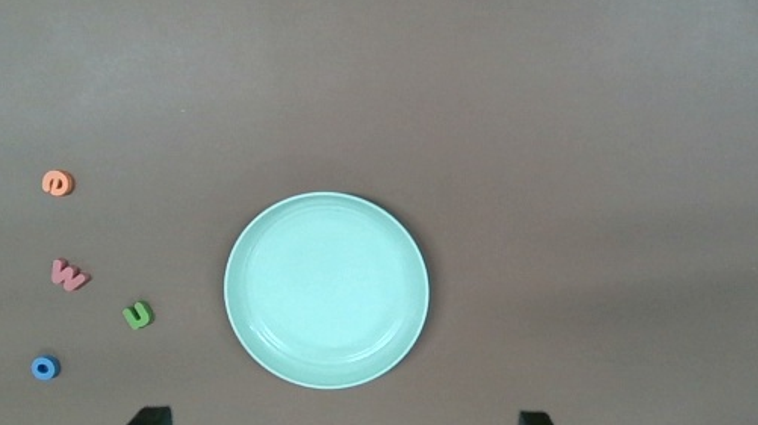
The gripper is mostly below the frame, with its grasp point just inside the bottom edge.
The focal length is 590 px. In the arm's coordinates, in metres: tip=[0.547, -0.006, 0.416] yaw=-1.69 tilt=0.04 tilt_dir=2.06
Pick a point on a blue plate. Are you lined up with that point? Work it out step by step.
Blue plate: at (327, 283)
Where the gripper would land: (388, 216)
Gap right in the image: about -0.062 m
Gap up in the image: about -0.071 m
Image right, in the arm's axes = (cos(yaw), sin(yaw)) = (cos(-1.69), sin(-1.69)) = (-0.119, -0.993)
Image up, in the arm's axes = (-sin(yaw), cos(yaw)) = (0.993, -0.119)
Move = gap right * image right + gap up * image up = -0.062 * (-0.119, -0.993) + (-0.071) * (0.993, -0.119) = (-0.063, 0.070) m
Target = tip + move = (0.547, -0.006) + (-0.063, 0.070) = (0.484, 0.064) m
Length of the move = sqrt((-0.063)^2 + 0.070^2) = 0.094 m
Lined up (within 0.02 m)? 0.094 >= 0.02, so no
